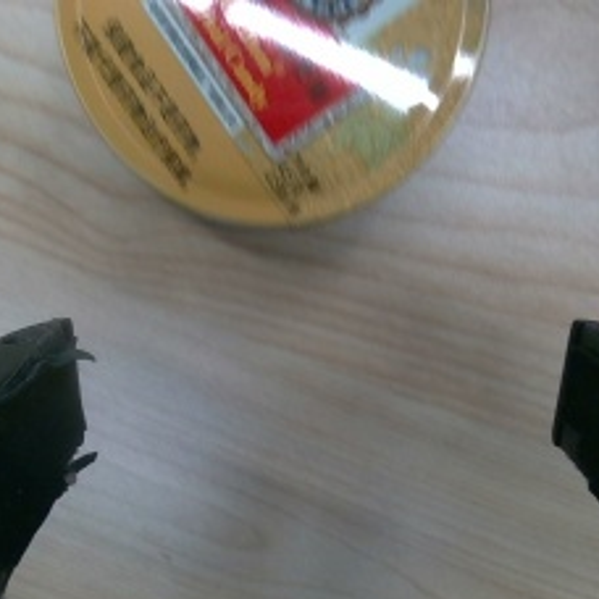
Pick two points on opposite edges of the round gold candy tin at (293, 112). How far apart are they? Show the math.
True size: about 6.0 cm
Edges: (88, 112), (455, 112)
Apparent size = 455 - 88 = 367 px
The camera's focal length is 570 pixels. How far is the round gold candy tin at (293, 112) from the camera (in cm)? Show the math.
Distance from the camera = focal length * true size / apparent size = 570 * 6.0 / 367 = 9.3 cm
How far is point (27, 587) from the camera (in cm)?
14.0
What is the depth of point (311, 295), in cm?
12.4
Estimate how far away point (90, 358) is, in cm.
12.8
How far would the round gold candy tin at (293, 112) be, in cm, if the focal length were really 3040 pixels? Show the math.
Distance from the camera = focal length * true size / apparent size = 3040 * 6.0 / 367 = 49.7 cm
